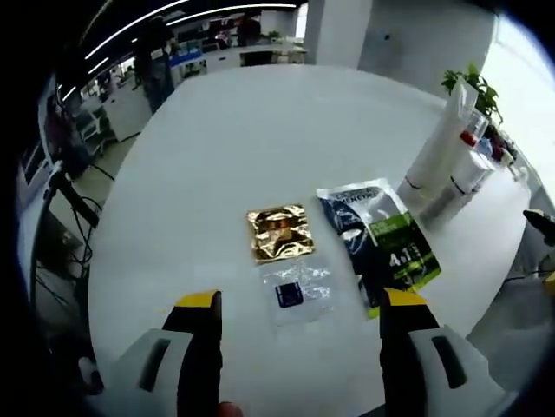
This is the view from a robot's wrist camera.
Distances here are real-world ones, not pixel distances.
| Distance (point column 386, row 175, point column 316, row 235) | 0.16 metres |
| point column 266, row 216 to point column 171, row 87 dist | 2.16 metres |
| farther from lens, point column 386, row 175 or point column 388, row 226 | point column 386, row 175 |
